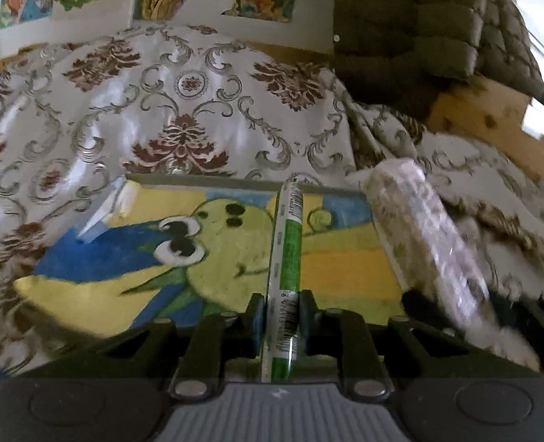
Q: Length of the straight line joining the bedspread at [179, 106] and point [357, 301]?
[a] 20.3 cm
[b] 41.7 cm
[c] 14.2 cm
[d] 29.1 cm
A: b
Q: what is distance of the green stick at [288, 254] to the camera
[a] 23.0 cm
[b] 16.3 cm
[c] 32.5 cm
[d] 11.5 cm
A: b
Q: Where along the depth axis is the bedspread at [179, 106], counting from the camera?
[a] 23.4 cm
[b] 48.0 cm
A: b
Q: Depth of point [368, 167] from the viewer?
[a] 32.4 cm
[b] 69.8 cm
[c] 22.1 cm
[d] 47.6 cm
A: d
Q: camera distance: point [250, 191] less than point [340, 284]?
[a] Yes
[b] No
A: b
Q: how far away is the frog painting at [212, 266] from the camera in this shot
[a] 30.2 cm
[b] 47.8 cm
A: a
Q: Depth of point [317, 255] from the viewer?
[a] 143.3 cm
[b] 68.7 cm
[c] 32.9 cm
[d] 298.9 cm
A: c
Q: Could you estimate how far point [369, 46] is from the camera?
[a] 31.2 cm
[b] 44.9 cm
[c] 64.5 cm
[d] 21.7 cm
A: c
